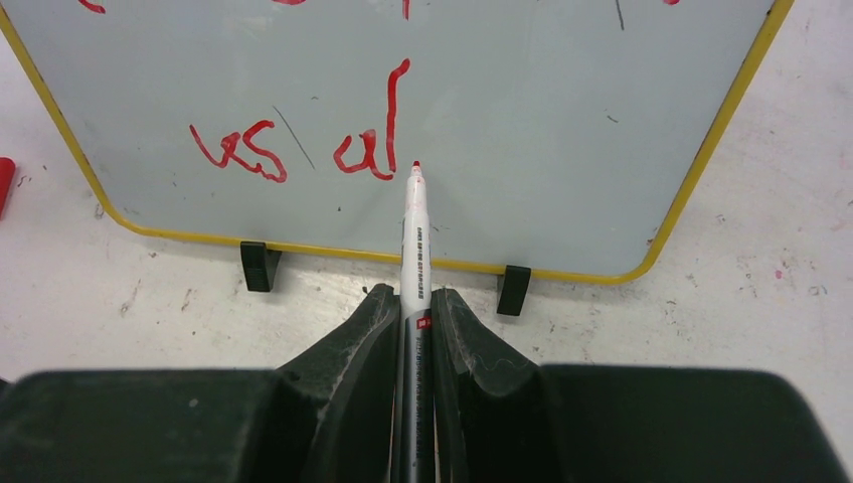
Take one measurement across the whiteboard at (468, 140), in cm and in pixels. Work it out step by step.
True span ~ 29.7 cm
Endpoints: (68, 140), (715, 140)
Span in the image = 715 - 68 = 647 px
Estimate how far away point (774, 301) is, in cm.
25.1
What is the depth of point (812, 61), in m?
0.31
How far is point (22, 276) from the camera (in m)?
0.27
